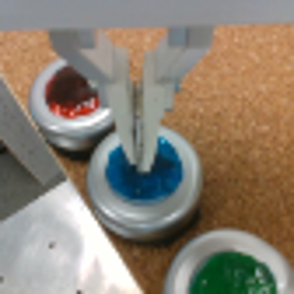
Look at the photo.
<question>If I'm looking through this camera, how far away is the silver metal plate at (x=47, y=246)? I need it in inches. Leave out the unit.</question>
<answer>26.3</answer>
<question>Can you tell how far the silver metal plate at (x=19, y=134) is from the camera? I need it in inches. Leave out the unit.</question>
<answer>52.0</answer>
